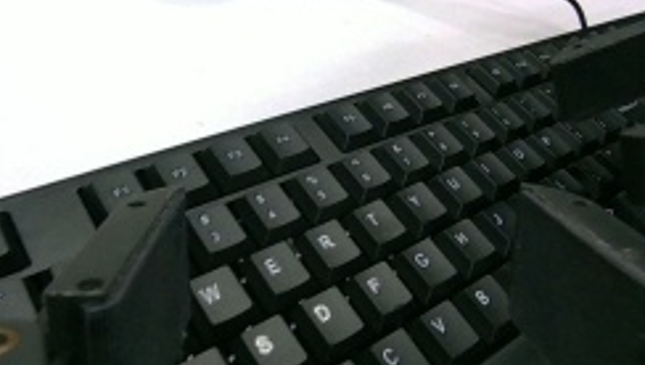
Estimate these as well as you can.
How much distance lies between the letter keys at pixel column 329, row 244 and the spot at pixel column 138, row 355, point to point?
Options: 15.5 cm | 9.5 cm
9.5 cm
Give me the depth of the letter keys at pixel column 329, row 244.
Options: 35.1 cm | 16.9 cm | 73.0 cm
16.9 cm
Where along the depth axis is the spot at pixel column 426, row 136, counting from the camera?
Options: 44.2 cm | 91.4 cm | 189.1 cm | 21.3 cm
21.3 cm
how far is the spot at pixel column 294, row 133 from the spot at pixel column 80, row 22 in real life
Options: 11.9 cm | 7.7 cm | 18.6 cm
11.9 cm
Looking at this photo, would you say the spot at pixel column 138, row 355 is nearer to the camera than the spot at pixel column 215, row 62?
Options: No | Yes
Yes
How much larger is the depth of the spot at pixel column 294, row 133 than that of the spot at pixel column 91, row 252?
Options: 6.5 cm | 11.7 cm | 3.6 cm
11.7 cm
